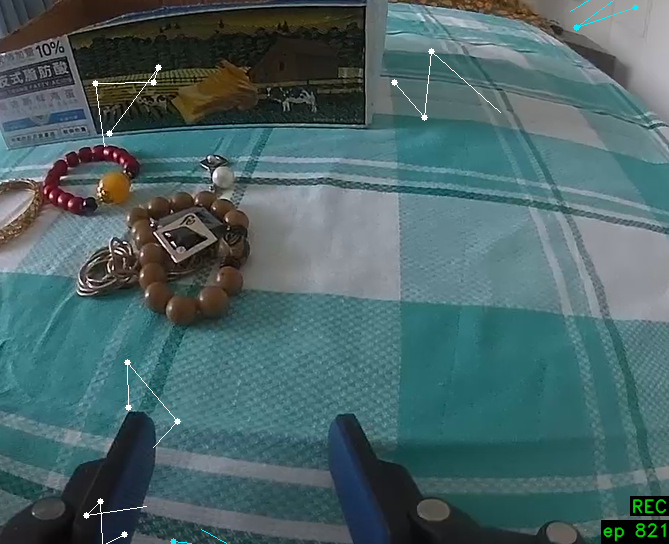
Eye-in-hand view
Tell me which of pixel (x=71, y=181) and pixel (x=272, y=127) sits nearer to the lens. pixel (x=71, y=181)
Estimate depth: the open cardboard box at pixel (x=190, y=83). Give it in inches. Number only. 9.9
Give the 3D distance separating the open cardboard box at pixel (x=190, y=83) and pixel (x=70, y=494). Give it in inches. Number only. 9.7
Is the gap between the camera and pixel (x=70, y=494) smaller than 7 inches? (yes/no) yes
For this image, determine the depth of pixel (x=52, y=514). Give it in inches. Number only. 2.4
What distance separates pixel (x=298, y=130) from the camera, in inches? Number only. 10.8
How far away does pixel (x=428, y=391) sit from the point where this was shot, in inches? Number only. 5.6
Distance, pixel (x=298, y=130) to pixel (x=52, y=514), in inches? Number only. 10.0
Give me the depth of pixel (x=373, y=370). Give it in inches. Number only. 5.8
